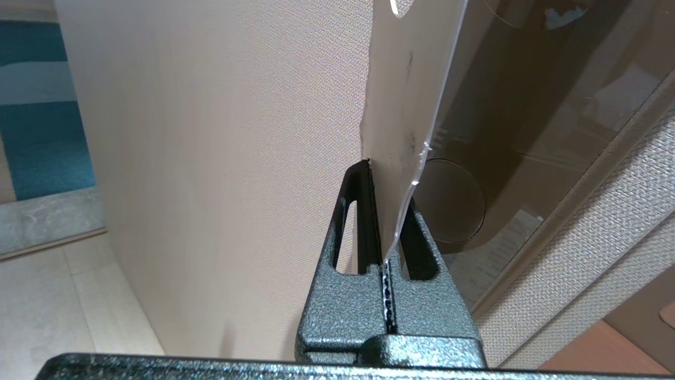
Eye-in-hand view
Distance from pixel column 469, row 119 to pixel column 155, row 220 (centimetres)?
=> 57.2 cm
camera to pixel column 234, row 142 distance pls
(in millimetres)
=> 284 mm
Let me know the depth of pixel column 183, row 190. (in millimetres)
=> 415 mm
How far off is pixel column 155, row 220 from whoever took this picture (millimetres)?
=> 564 mm
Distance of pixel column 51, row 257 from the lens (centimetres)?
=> 100.6 cm
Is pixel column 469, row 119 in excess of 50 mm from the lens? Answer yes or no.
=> Yes
